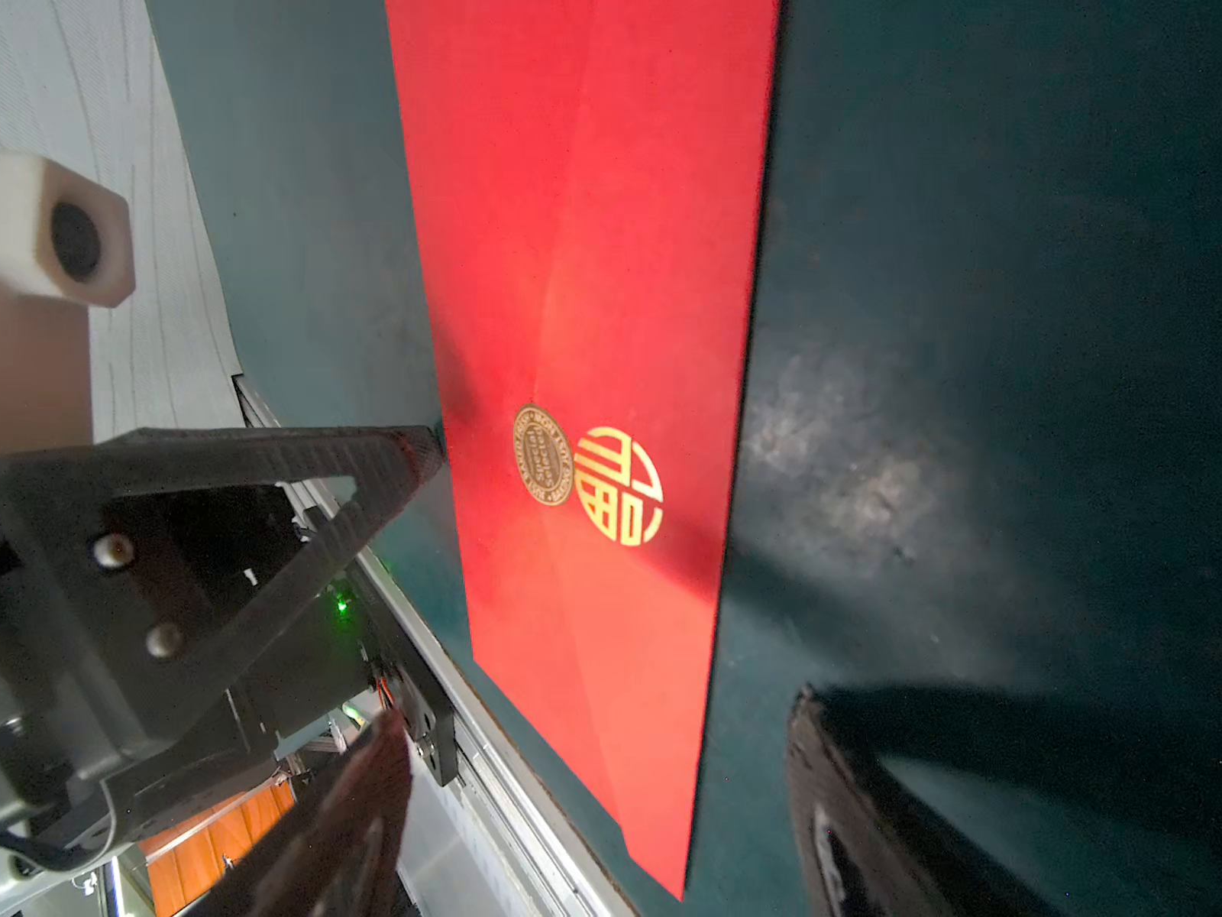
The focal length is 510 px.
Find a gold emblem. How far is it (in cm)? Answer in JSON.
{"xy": [618, 498], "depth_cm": 11.5}
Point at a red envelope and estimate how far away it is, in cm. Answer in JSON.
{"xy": [587, 116], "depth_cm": 9.0}
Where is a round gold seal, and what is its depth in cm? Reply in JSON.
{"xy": [541, 447], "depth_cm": 13.1}
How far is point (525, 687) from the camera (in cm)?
18.2
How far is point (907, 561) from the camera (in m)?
0.072
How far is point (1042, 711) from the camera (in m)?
0.065
